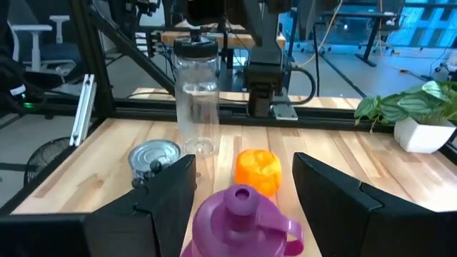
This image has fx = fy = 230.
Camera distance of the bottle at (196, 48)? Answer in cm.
33.0
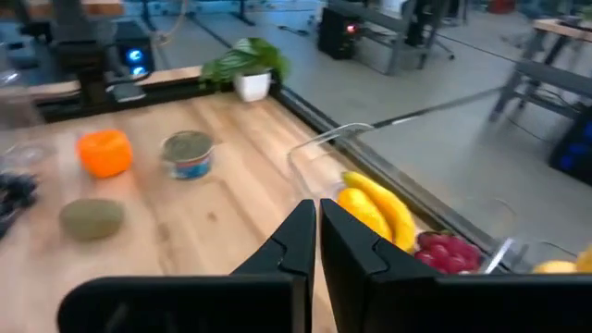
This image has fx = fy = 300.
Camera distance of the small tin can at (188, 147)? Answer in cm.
49.0
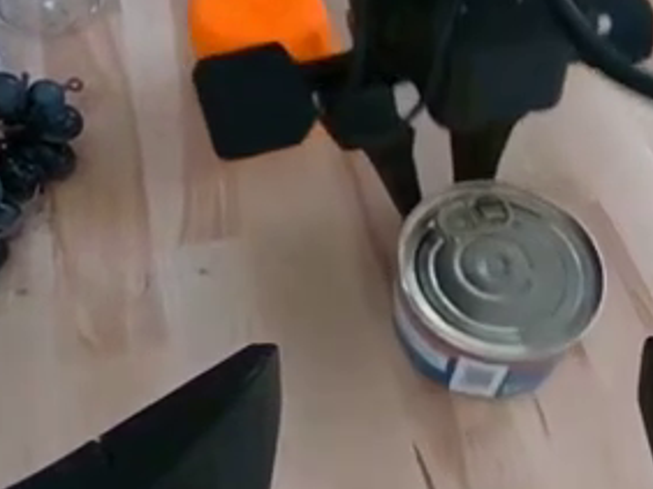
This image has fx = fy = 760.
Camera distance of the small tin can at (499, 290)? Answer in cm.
28.1
